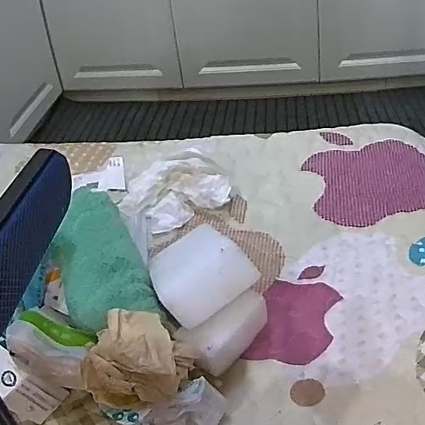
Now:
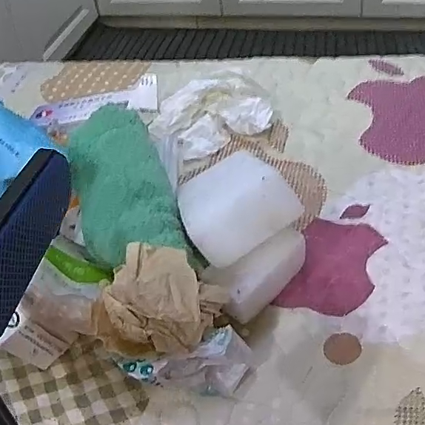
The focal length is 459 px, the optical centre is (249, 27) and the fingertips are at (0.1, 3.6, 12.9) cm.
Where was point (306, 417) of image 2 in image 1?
out of view
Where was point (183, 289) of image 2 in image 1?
[160, 347]
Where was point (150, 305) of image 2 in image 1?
[132, 361]
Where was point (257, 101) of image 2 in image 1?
[216, 178]
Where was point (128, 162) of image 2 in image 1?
[102, 240]
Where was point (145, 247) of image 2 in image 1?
[123, 313]
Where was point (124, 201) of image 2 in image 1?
[101, 275]
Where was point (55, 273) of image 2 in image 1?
[45, 338]
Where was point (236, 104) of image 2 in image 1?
[197, 182]
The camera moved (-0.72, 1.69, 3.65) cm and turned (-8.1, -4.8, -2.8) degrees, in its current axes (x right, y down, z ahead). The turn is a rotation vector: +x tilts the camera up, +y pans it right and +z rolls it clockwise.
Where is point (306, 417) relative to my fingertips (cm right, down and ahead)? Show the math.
In image 1: out of view, so can't triangulate
Depth ≈ 17.3 cm
Right of the camera ≈ 3.0 cm
Down from the camera ≈ 20.4 cm
From the fingertips = (right, down, depth) − fingertips = (3.0, 20.4, 17.3) − (0.1, 3.6, 12.9) = (2.9, 16.8, 4.4) cm
If I closed now, would that point be between the fingertips? no
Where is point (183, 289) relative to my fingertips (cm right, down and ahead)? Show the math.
In image 1: (160, 347)
Lens distortion: too large to triangulate
Depth ≈ 17.9 cm
Right of the camera ≈ -2.9 cm
Down from the camera ≈ 11.7 cm
From the fingertips = (right, down, depth) − fingertips = (-2.9, 11.7, 17.9) − (0.1, 3.6, 12.9) = (-3.0, 8.1, 5.0) cm
If I closed now, would that point be between the fingertips? no
